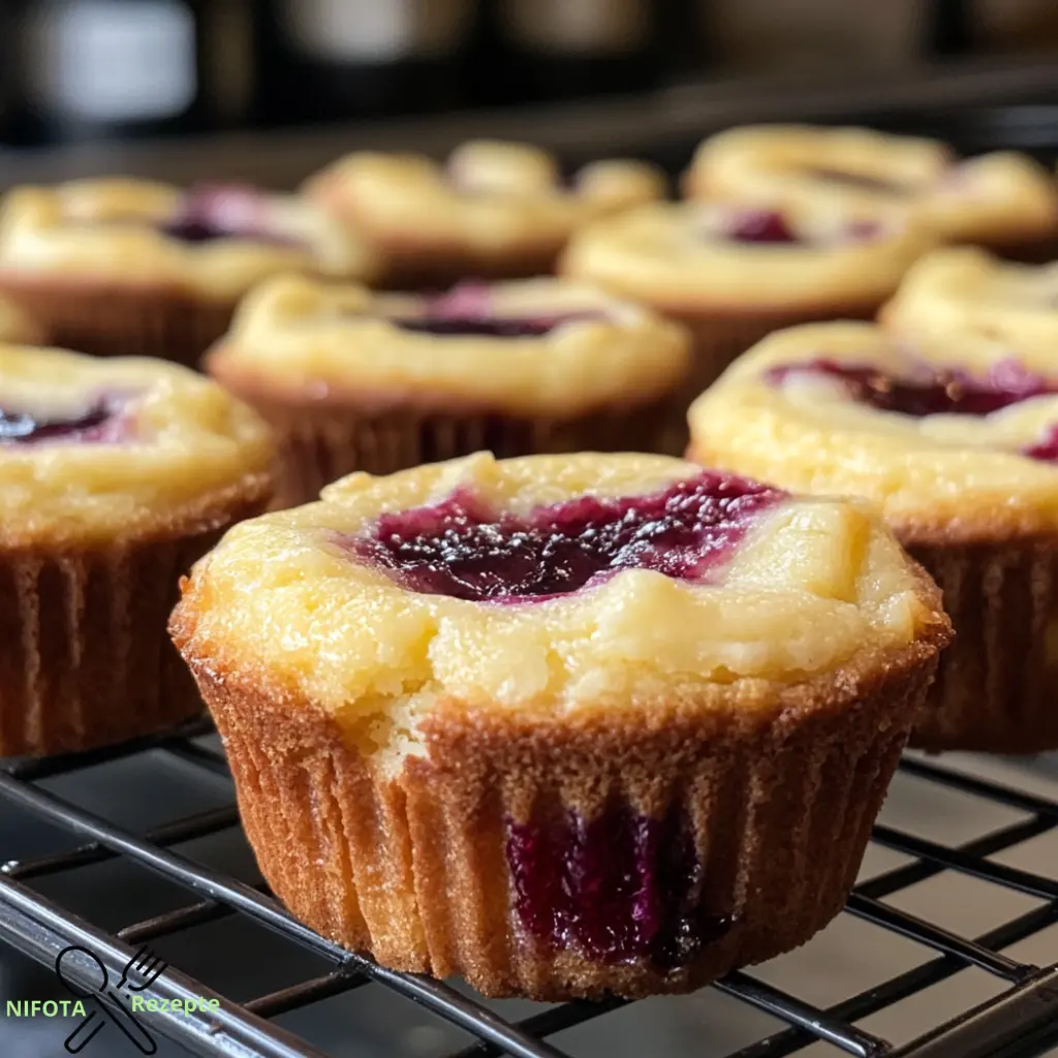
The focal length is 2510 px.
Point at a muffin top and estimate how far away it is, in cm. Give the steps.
Position in the image: (553, 590)
Opposite edges: (182, 601), (928, 580)
Size in pixels = sqrt((928 - 182)^2 + (601 - 580)^2) = 746 px
Real size ≈ 7.2 cm
Depth = focal length * real size / size in pixels = 2510 * 7.2 / 746 = 24.2 cm
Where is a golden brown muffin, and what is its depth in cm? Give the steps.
Position in the image: (563, 713)
Opposite edges: (209, 703), (912, 718)
Size in pixels = sqrt((912 - 209)^2 + (718 - 703)^2) = 703 px
Real size ≈ 6.7 cm
Depth = focal length * real size / size in pixels = 2510 * 6.7 / 703 = 23.9 cm
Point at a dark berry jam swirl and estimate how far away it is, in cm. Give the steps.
Position in the image: (563, 540)
Opposite edges: (363, 560), (782, 496)
Size in pixels = sqrt((782 - 363)^2 + (560 - 496)^2) = 424 px
Real size ≈ 4.3 cm
Depth = focal length * real size / size in pixels = 2510 * 4.3 / 424 = 25.5 cm
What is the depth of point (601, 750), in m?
0.23
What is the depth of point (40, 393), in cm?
30.8
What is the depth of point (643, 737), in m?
0.23
